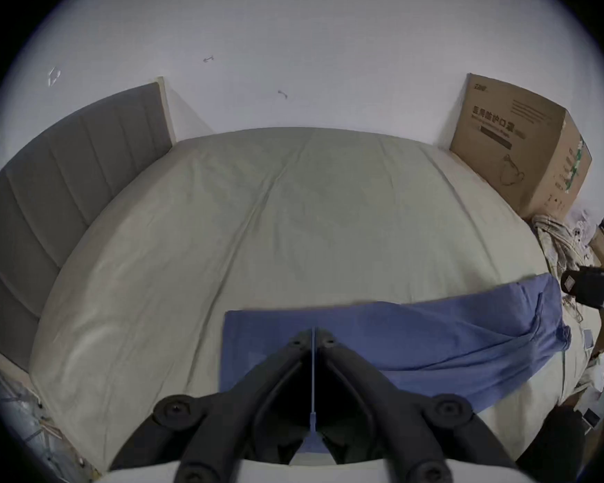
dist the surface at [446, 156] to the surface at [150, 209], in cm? 119.1cm
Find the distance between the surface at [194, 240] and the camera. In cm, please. 31.7cm
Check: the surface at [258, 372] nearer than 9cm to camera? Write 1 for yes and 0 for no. 1
